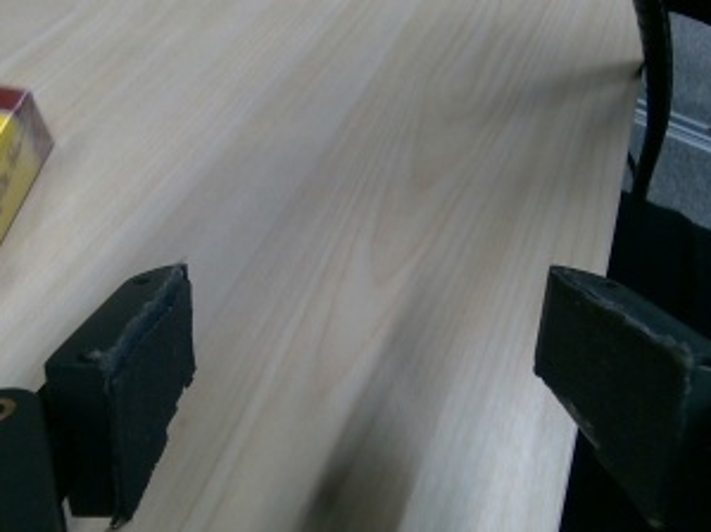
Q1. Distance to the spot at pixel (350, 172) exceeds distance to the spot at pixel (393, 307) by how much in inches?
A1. 1.0 inches.

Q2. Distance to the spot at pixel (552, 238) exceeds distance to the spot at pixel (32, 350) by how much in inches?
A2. 2.0 inches.

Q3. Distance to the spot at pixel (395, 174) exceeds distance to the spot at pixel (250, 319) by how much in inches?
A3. 1.5 inches.

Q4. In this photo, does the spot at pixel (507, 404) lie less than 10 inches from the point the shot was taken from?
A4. Yes.

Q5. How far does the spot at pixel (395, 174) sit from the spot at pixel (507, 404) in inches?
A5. 3.4 inches.

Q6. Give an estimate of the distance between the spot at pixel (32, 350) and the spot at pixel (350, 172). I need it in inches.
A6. 4.5 inches.

